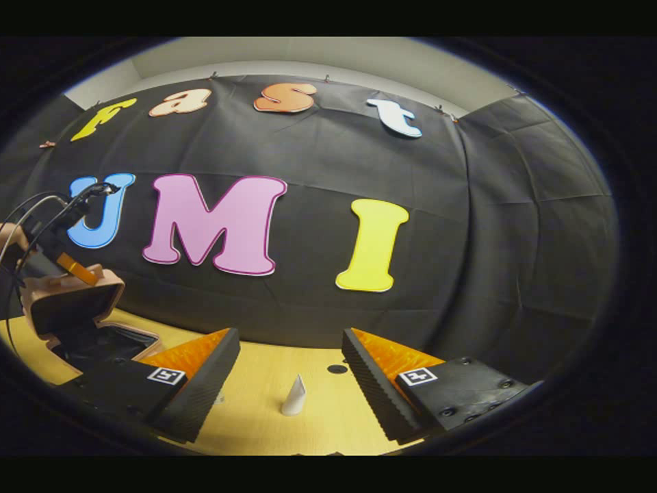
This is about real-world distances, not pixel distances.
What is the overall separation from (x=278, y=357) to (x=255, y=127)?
71.9cm

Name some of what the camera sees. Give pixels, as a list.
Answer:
- skin care tube (293, 398)
- suitcase (78, 310)

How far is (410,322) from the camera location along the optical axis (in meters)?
0.602

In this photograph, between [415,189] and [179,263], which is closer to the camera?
[179,263]

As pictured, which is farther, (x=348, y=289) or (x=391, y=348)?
(x=348, y=289)

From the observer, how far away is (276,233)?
0.470 metres

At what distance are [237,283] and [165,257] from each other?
0.708ft

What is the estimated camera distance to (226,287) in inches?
18.19

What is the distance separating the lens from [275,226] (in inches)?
18.40

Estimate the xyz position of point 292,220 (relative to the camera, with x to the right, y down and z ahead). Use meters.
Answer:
(-0.082, -0.070, 0.476)

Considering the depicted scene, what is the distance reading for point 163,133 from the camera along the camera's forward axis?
360 millimetres

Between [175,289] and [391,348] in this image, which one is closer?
[391,348]

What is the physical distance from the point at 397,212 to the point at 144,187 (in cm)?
70.5

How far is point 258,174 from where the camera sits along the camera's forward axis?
1.457 feet

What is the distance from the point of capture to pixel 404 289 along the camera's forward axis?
0.573 metres

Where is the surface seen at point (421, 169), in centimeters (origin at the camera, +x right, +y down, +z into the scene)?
(30.2, -27.3, 54.3)

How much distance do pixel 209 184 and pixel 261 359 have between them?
0.541 metres

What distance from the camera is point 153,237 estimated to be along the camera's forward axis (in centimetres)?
39.1
